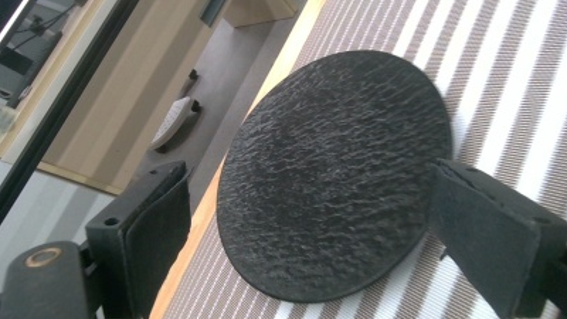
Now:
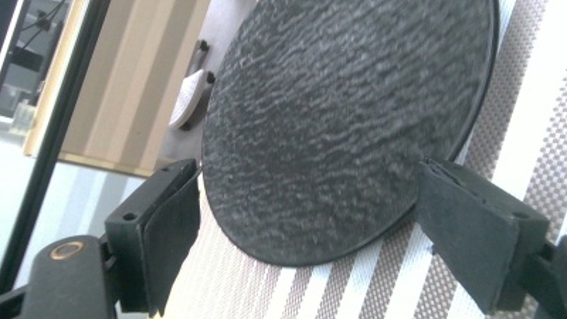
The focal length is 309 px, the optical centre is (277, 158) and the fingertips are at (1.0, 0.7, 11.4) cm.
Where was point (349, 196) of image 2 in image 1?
[344, 253]
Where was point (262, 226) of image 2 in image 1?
[271, 267]
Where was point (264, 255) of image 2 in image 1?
[273, 292]
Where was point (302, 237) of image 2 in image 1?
[305, 280]
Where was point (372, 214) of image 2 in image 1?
[361, 269]
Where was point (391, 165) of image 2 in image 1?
[377, 236]
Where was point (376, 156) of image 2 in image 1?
[367, 227]
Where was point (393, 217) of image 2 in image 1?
[377, 273]
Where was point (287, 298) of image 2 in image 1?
out of view
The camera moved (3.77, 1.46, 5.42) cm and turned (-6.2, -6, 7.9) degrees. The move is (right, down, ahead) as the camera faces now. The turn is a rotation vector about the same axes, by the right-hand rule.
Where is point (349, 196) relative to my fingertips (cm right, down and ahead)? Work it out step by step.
Same point in image 1: (344, 253)
Lens distortion: small
Without the rotation = (344, 253) rotated by (6.2, 6, -7.9) degrees = (387, 208)
Shift in x = 387 - 349 = 38 px
Pixels from centre = 387 - 277 = 110 px
Depth = (focal length × move right - pixels from centre × move ahead) / shift = (309 × 3.77 - 110 × 5.42) / 38 = (1164.93 - 596.2) / 38 = 568.73 / 38 = 15.0 cm
Right of the camera = (x - centre x) × depth / focal length = (349 - 277) × 15.0 / 309 = 3.5 cm
Down from the camera = (y - centre y) × depth / focal length = (196 - 158) × 15.0 / 309 = 1.8 cm
Offset = (right, down, depth) - fingertips = (3.5, 1.8, 15.0) - (1.0, 0.7, 11.4) = (2.5, 1.1, 3.6) cm
Between the fingers? no
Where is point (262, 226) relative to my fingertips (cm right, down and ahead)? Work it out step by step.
Same point in image 1: (271, 267)
Lens distortion: small
Without the rotation = (271, 267) rotated by (6.2, 6, -7.9) degrees = (315, 229)
Shift in x = 315 - 262 = 53 px
Pixels from centre = 315 - 277 = 38 px
Depth = (focal length × move right - pixels from centre × move ahead) / shift = (309 × 3.77 - 38 × 5.42) / 53 = (1164.93 - 205.96) / 53 = 958.97 / 53 = 18.1 cm
Right of the camera = (x - centre x) × depth / focal length = (262 - 277) × 18.1 / 309 = -0.9 cm
Down from the camera = (y - centre y) × depth / focal length = (226 - 158) × 18.1 / 309 = 4.0 cm
Offset = (right, down, depth) - fingertips = (-0.9, 4.0, 18.1) - (1.0, 0.7, 11.4) = (-1.9, 3.3, 6.7) cm
Between the fingers? no
